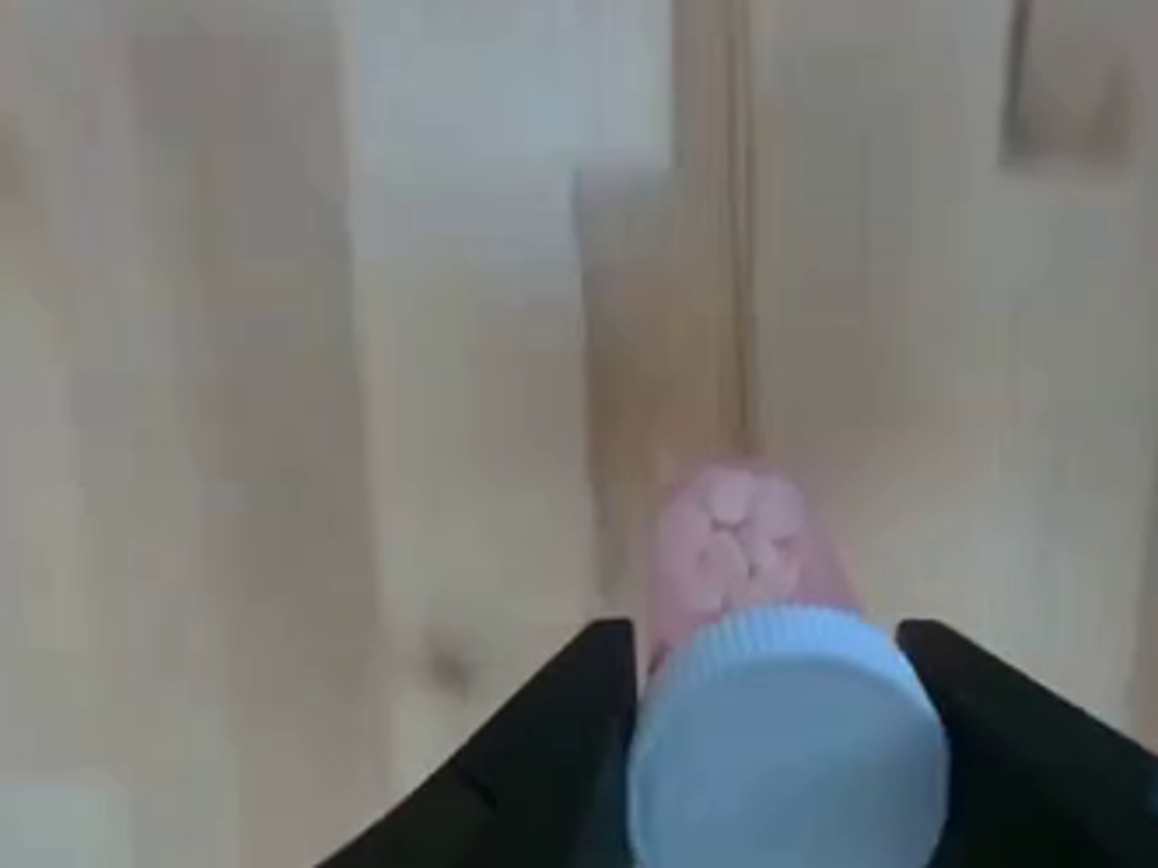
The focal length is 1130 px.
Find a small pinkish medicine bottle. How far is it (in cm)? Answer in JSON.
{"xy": [788, 754], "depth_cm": 8.4}
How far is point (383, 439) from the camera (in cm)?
16.1
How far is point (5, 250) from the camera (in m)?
0.156
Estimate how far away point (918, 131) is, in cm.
14.9
